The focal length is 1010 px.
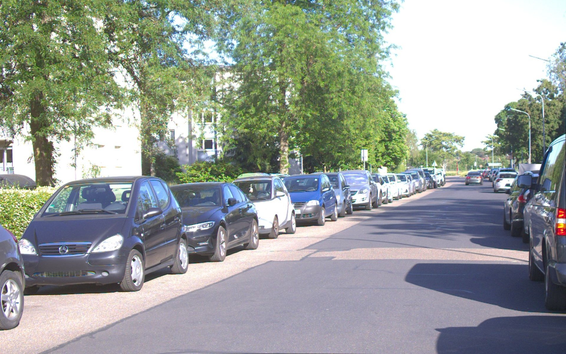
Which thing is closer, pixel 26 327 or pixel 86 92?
pixel 26 327

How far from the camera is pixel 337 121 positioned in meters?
70.7

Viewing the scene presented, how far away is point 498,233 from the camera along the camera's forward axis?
78.9ft

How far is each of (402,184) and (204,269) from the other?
133ft

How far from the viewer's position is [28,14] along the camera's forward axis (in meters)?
26.2

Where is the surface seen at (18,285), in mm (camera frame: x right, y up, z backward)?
(-2687, -1135, -10341)

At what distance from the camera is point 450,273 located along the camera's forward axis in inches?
598

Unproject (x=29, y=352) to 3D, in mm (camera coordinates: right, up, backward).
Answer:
(-2217, -1573, -8906)

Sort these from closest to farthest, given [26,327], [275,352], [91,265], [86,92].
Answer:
[275,352]
[26,327]
[91,265]
[86,92]

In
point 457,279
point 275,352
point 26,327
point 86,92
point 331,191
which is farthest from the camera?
point 331,191

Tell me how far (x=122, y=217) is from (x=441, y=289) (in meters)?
4.37

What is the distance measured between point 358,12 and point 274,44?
20.5 feet

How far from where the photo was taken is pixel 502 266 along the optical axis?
1610cm

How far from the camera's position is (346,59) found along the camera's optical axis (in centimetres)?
6402

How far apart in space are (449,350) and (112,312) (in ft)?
14.2

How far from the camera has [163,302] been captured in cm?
1237

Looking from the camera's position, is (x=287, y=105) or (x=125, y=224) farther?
(x=287, y=105)

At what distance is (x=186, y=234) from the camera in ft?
51.3

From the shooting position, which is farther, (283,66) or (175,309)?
(283,66)

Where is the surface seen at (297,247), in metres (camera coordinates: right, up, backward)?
(0.34, -1.53, -21.05)

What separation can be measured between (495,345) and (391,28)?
63099 millimetres

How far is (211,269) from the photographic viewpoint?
1685 cm

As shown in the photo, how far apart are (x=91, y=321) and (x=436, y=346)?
3.84 meters
